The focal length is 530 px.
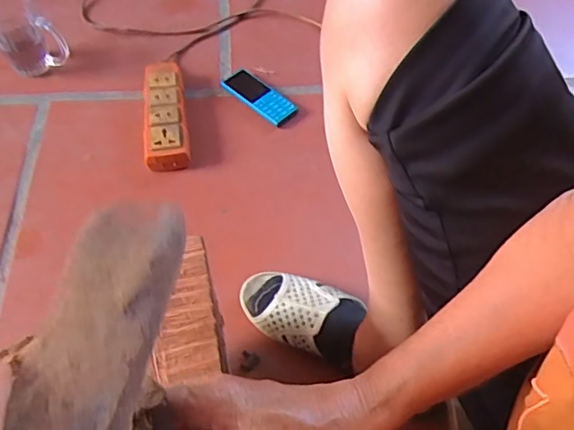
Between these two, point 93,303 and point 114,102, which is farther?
point 114,102

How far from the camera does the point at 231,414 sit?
27.6 cm

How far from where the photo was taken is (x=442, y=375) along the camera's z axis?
299mm

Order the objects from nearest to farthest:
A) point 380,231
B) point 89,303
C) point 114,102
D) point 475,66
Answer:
point 89,303
point 475,66
point 380,231
point 114,102

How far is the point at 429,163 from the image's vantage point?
0.33 metres

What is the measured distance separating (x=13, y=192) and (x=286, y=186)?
0.40 meters

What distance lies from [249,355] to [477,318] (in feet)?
1.16

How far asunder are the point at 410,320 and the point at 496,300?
18.1 cm

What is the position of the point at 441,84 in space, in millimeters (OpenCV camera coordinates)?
(92, -77, 314)

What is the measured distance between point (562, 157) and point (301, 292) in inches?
13.83

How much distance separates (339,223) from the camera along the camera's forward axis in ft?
2.31

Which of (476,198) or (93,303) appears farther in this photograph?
(476,198)

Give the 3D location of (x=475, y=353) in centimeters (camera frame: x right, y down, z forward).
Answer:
(10.8, 7.9, 30.4)

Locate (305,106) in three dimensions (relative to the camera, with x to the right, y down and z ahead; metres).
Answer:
(0.030, -0.175, 0.852)

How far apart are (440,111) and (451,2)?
0.06 meters

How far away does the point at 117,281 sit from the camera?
24.5 cm

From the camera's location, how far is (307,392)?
0.29 meters

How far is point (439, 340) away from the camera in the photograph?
30.8cm

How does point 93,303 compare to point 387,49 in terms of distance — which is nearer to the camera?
point 93,303

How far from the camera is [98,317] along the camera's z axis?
9.06 inches

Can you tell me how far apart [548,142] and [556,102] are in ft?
0.08

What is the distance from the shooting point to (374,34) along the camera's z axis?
32.0cm

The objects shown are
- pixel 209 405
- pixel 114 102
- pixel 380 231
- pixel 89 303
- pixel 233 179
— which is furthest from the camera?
pixel 114 102
